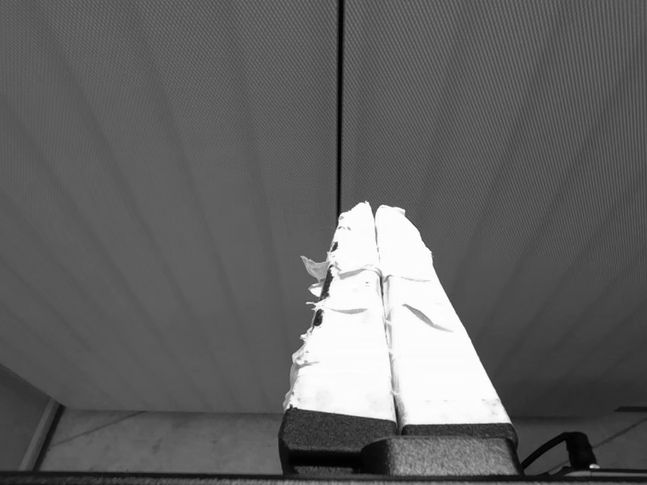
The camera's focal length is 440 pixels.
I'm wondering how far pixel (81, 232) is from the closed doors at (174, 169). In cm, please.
Close to 11 centimeters.

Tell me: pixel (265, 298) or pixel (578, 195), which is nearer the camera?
Closer: pixel (578, 195)

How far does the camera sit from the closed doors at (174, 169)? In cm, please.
The depth is 29 centimeters.

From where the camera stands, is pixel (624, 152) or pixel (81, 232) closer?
Pixel (624, 152), I think.

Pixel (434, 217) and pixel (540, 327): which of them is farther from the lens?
Pixel (540, 327) is more distant.

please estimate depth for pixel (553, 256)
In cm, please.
35 centimeters.

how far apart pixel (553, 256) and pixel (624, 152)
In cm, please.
They're about 11 centimeters apart.

